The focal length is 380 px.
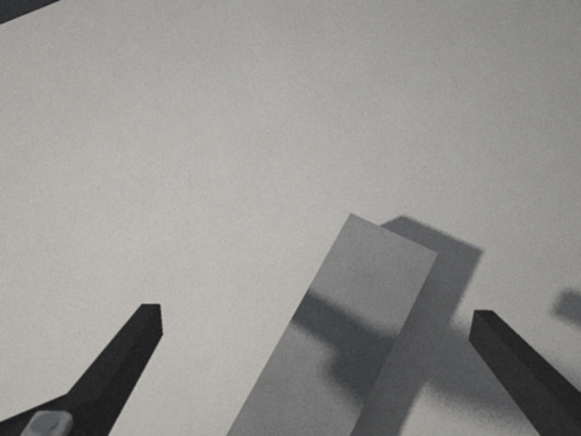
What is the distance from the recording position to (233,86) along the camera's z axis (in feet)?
0.833

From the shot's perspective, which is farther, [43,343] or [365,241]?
[43,343]

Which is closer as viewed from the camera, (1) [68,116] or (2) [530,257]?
(2) [530,257]

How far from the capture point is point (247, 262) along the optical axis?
0.683 ft

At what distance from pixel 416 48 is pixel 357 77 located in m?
0.041

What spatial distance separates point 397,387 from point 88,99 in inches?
10.90

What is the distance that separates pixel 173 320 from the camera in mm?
205

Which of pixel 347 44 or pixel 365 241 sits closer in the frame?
pixel 365 241

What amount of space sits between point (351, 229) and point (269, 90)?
0.127 m

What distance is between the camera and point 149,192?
0.777 feet

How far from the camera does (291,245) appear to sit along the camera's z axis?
207 millimetres

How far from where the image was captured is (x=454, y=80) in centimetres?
22.3

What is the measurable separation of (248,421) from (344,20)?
0.804ft

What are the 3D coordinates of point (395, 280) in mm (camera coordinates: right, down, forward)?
(43, 26, 155)

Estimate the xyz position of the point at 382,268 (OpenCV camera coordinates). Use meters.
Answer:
(0.039, 0.021, 0.157)

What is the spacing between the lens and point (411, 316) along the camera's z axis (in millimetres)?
182

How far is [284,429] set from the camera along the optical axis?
14.3 centimetres
